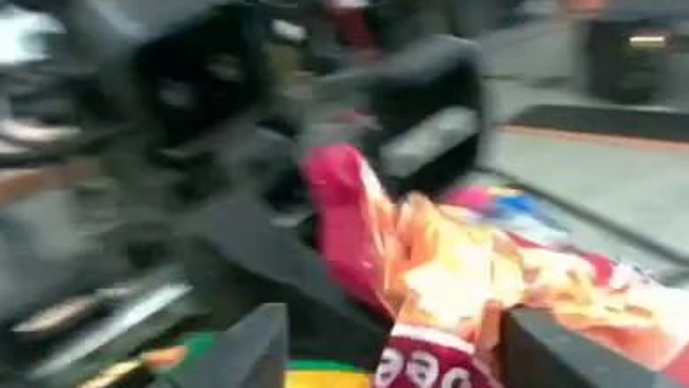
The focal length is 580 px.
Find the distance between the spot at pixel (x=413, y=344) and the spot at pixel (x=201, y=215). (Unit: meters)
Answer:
about 0.08 m
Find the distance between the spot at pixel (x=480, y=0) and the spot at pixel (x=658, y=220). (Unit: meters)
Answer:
about 3.46 m
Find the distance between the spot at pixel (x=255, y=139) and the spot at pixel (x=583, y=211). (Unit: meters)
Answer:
about 2.40 m
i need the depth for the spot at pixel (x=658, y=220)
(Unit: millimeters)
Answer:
about 2163 mm
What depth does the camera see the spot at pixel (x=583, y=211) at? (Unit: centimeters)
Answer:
about 236 cm
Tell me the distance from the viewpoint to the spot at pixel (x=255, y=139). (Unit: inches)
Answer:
about 8 in
